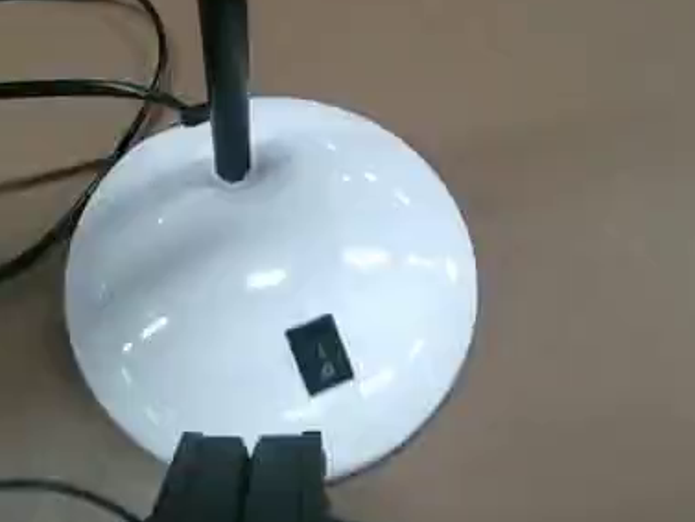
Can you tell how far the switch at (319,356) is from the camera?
22 centimetres.
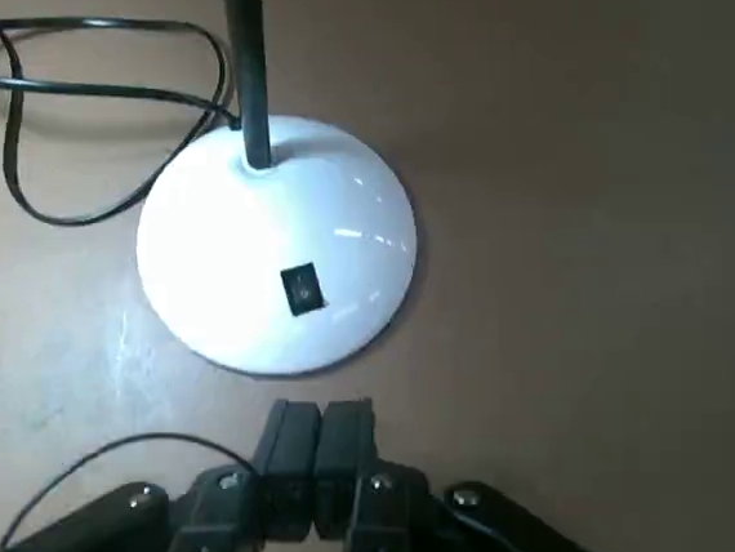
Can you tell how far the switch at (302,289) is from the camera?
24 centimetres.
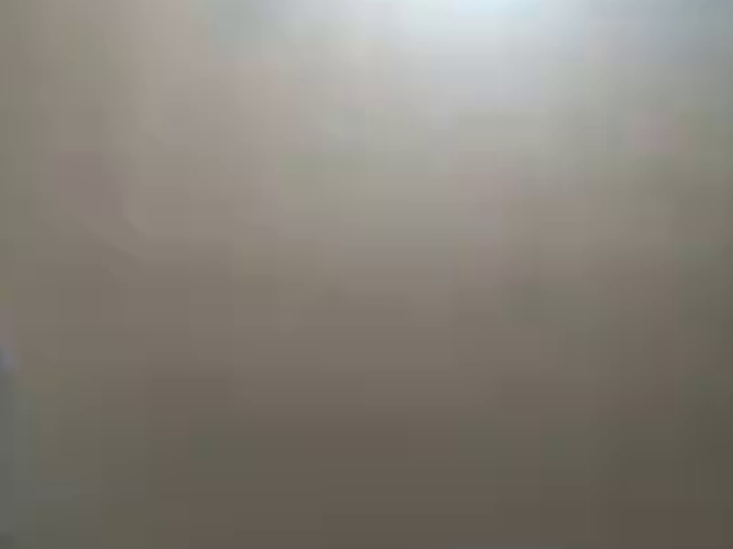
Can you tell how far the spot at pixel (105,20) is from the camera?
54 centimetres.
